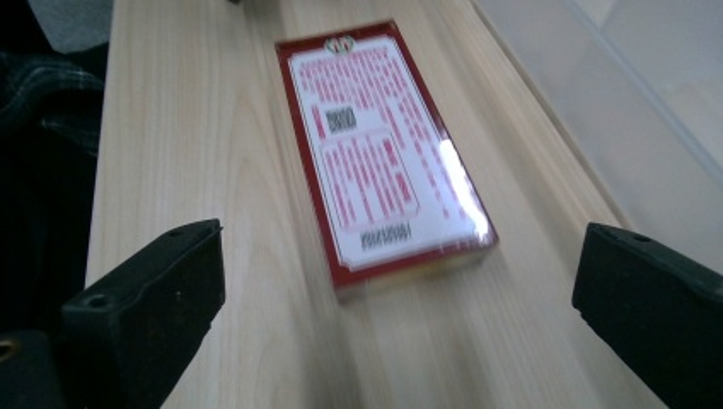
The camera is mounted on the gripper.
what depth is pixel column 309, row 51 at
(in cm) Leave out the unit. 17
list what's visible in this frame A printed red and white box, a light wood surface, a translucent plastic panel or bin side, dark fabric and two black gripper jaws.
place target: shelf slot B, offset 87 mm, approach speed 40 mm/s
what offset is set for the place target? The offset is set to 87 mm.
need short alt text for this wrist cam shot A red-bordered carton lies on a pale wood surface between two black gripper jaws.
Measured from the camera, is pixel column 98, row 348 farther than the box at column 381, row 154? No.
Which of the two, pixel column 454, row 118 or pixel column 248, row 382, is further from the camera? pixel column 454, row 118
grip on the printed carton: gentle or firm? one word Gentle
